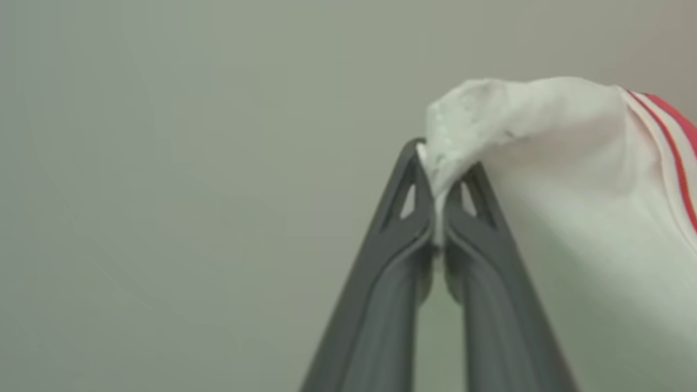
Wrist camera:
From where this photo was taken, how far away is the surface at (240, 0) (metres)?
0.338 m.

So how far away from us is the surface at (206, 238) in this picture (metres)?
0.432 m.

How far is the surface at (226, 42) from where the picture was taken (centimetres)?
34.7 cm.

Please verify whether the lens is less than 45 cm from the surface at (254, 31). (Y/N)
Y.

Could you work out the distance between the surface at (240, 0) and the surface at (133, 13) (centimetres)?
7.6 cm.

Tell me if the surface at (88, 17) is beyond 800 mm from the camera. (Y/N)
N.

